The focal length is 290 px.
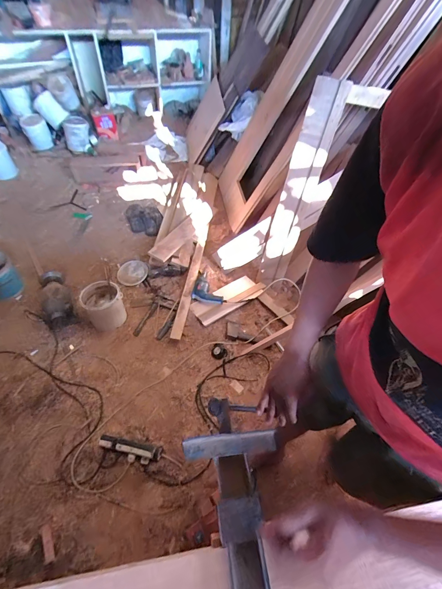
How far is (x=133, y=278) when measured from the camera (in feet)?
6.071

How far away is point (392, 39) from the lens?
131.1cm

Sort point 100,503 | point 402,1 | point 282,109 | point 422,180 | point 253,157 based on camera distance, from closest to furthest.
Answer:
point 422,180 < point 100,503 < point 402,1 < point 282,109 < point 253,157

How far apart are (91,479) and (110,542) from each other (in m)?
0.234

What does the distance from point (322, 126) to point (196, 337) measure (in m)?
1.191

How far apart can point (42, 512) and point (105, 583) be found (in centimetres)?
100.1

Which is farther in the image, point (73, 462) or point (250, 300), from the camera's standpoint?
point (250, 300)

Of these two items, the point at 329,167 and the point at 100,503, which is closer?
the point at 100,503

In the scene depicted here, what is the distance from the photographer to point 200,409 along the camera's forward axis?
4.291 feet

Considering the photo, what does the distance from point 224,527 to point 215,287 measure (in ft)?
4.912

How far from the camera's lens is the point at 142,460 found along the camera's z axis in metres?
1.208

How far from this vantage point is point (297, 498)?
3.654 feet

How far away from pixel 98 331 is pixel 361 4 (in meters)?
2.360

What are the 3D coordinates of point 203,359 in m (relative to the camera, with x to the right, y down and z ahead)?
(-0.091, 0.332, 1.465)

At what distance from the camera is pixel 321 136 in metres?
1.339

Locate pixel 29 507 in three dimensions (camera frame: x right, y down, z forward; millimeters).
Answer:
(-740, 823, 1109)

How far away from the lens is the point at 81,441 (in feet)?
4.077

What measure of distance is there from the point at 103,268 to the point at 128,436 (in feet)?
3.732

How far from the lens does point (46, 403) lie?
135.2 cm

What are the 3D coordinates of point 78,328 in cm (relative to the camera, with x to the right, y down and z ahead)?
(-79.3, 18.9, 159.6)

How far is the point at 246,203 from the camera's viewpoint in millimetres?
2058

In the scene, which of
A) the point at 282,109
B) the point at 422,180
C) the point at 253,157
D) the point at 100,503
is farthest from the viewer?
the point at 253,157

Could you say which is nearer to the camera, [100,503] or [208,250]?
[100,503]
